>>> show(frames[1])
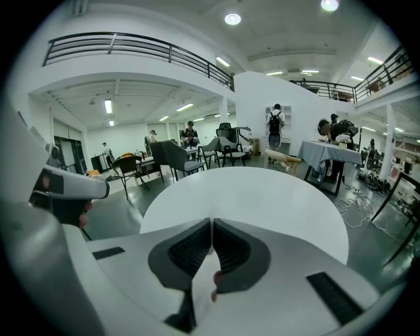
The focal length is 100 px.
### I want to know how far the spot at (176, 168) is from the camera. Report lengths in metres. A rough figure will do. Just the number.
1.3

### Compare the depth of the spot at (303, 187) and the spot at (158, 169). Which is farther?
spot at (158, 169)

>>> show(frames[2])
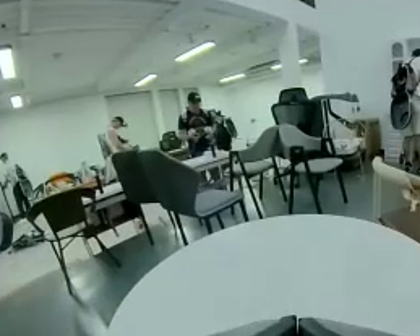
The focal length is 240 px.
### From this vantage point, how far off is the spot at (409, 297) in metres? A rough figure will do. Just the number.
0.2

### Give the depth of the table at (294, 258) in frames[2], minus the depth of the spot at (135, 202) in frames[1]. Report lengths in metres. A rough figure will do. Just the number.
-0.9

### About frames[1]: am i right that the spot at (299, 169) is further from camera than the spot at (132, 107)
Nope.

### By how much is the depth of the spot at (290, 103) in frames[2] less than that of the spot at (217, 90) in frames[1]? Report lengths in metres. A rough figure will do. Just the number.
0.4

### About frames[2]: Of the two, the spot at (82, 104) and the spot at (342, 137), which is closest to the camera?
spot at (342, 137)

